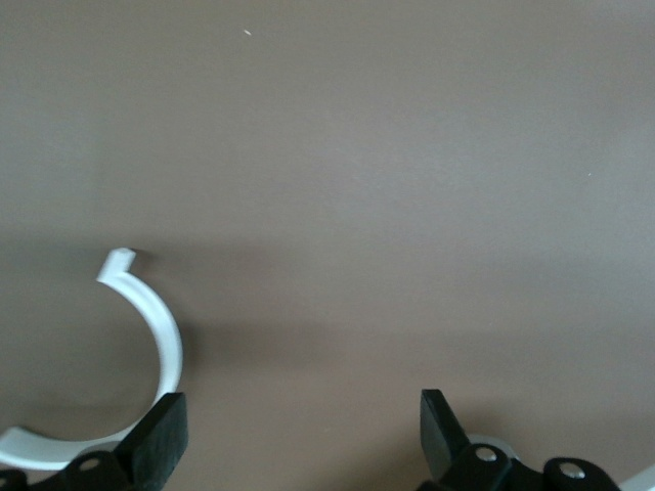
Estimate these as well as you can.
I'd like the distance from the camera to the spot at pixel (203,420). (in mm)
The depth is 334 mm.
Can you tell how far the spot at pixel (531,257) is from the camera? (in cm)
The camera is 36 cm from the spot at pixel (531,257).
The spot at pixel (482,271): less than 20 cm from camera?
no
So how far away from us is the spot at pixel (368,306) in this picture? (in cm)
The camera is 35 cm from the spot at pixel (368,306).
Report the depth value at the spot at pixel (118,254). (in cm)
30 cm or so.
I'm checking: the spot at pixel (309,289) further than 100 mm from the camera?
yes
